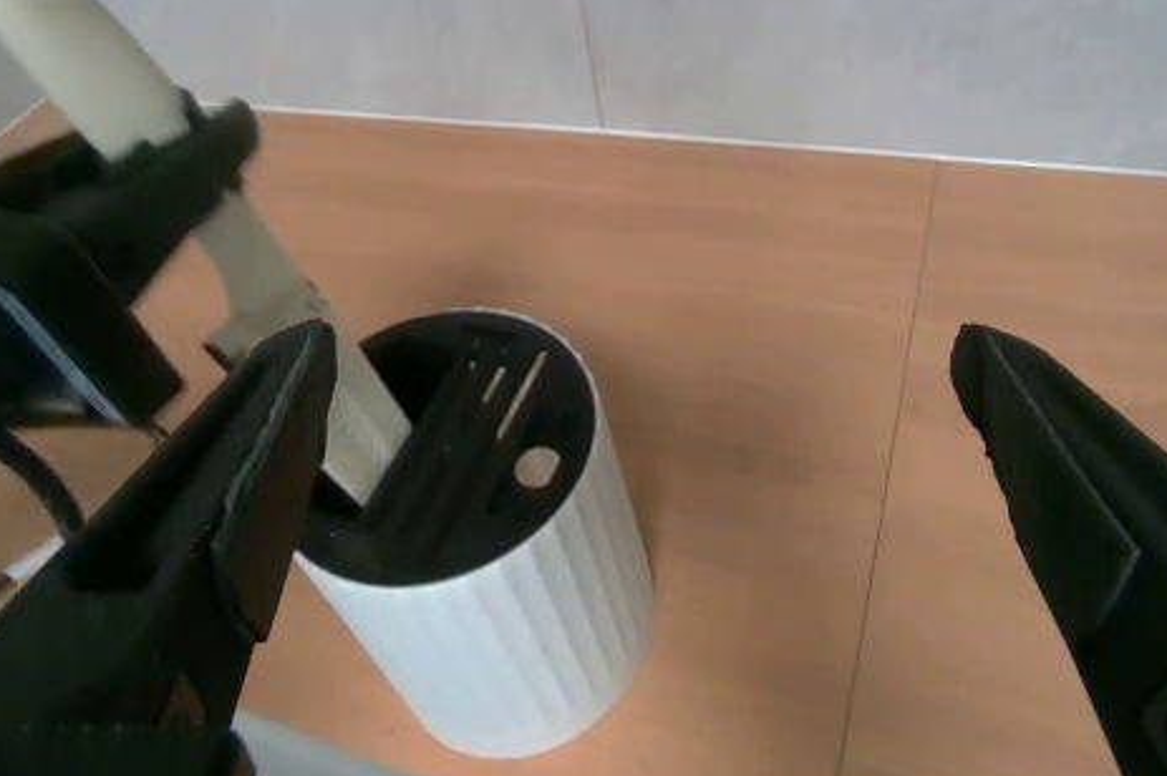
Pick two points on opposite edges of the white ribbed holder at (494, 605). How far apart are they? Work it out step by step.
Real size ≈ 14.0 cm
Edges: (391, 681), (629, 507)
Size in pixels = sqrt((629 - 391)^2 + (681 - 507)^2) = 295 px
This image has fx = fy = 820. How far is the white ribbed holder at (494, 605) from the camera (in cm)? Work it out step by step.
Depth = focal length * real size / size in pixels = 820 * 14.0 / 295 = 38.9 cm
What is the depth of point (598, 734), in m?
0.46
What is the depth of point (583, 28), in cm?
69.3
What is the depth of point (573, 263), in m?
0.74
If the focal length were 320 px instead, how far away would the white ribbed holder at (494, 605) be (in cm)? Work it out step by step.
Depth = focal length * real size / size in pixels = 320 * 14.0 / 295 = 15.2 cm
